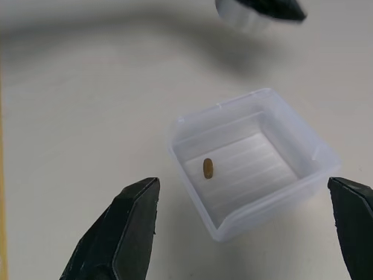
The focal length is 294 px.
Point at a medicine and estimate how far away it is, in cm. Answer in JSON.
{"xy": [208, 167], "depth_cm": 25.9}
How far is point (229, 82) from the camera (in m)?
0.359
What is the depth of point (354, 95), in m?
0.341
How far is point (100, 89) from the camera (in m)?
0.355
